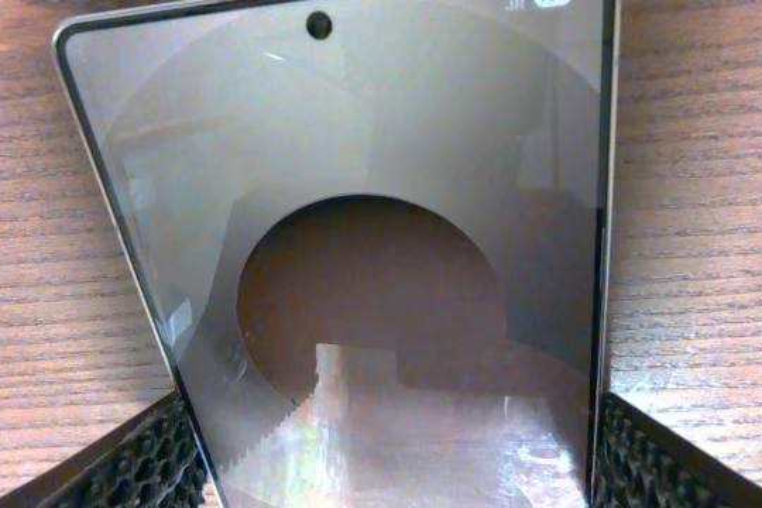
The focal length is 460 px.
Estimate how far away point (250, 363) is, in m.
0.085
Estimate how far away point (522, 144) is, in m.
0.071
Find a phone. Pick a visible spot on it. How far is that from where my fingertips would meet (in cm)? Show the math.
Where the fingertips would meet: at (405, 417), depth ≈ 9.5 cm
Phone: at (352, 153), depth ≈ 7.1 cm
Forward = object depth − fingertip depth = 7.1 − 9.5 = -2.4 cm
Right of the fingertips ≈ -0.8 cm
Down from the fingertips ≈ -5.0 cm
Straight-line distance = √(forward² + right² + down²) = √((-2.4)² + (-0.8)² + (-5.0)²) = 5.6 cm
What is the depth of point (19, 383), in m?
0.095
